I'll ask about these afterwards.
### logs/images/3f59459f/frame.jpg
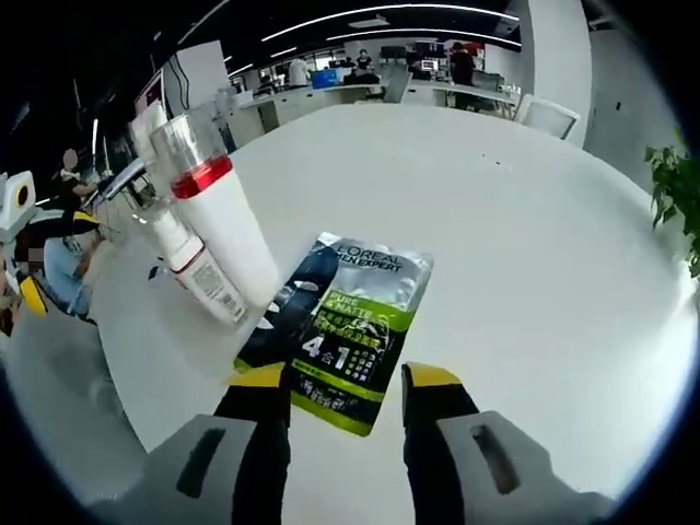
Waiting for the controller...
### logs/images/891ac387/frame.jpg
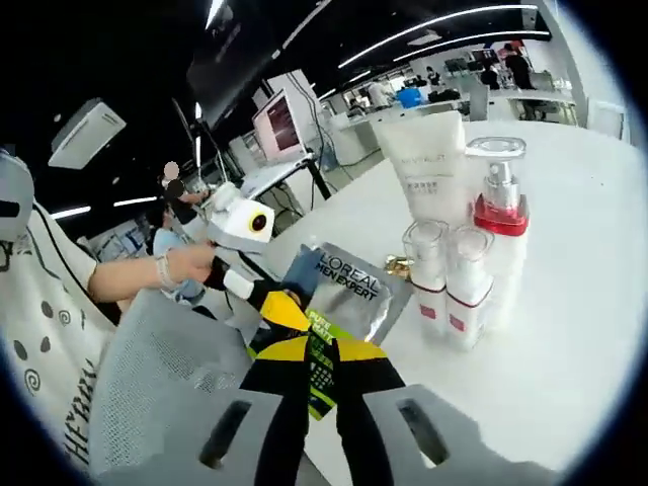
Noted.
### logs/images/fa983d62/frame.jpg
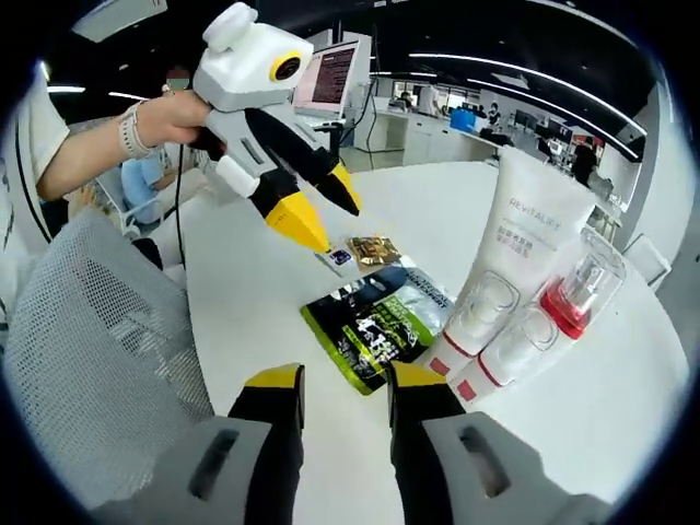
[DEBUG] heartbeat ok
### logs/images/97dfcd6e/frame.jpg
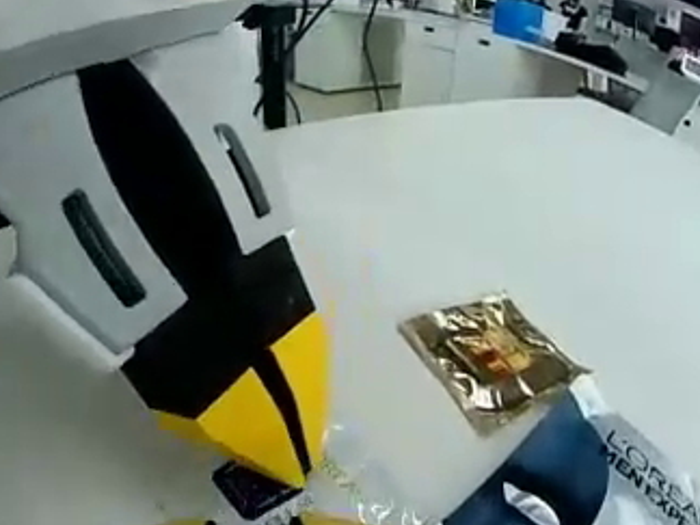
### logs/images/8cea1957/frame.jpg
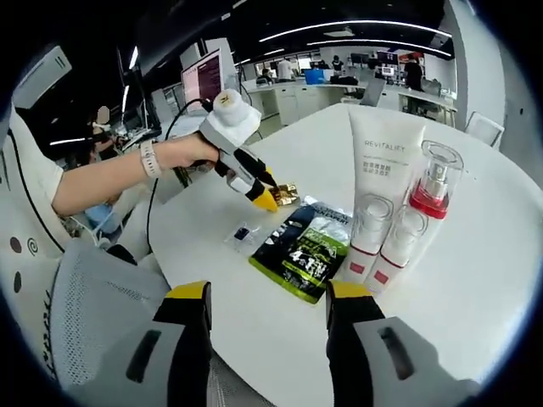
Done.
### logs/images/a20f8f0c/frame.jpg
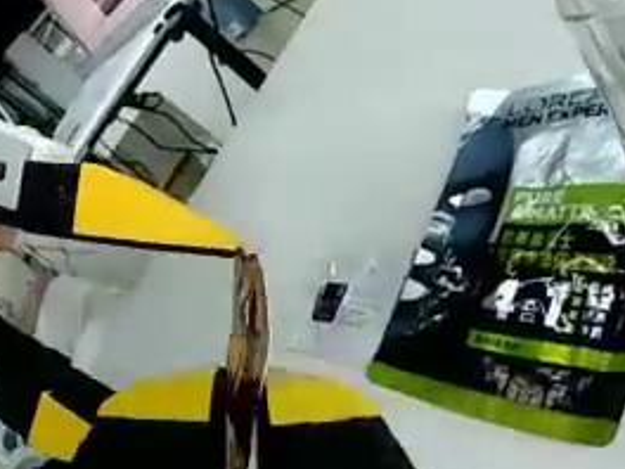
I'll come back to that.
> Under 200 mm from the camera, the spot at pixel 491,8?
no
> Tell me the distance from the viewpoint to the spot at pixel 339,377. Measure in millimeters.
228 mm
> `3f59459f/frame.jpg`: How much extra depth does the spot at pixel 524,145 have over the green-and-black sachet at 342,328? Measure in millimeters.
248 mm
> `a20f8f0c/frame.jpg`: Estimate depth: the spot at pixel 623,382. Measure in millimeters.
132 mm
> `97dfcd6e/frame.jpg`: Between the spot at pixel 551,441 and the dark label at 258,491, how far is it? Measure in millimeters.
105 mm
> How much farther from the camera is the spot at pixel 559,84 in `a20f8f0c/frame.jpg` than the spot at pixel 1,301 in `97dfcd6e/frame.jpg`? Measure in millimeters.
38 mm
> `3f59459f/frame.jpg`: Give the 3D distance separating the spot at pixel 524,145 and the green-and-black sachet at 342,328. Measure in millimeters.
640 mm
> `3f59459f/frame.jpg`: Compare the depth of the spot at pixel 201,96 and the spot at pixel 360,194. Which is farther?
the spot at pixel 201,96
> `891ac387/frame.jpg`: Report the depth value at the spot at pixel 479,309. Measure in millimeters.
104 mm
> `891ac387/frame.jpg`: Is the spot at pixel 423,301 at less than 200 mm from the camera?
yes
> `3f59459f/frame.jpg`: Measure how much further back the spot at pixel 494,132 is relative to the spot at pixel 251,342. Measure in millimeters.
318 mm
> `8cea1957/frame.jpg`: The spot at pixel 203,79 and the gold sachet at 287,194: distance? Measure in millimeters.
567 mm
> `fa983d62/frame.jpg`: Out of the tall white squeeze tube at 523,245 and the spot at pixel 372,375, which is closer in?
the tall white squeeze tube at 523,245
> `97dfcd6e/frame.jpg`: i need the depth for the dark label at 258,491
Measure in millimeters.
122 mm
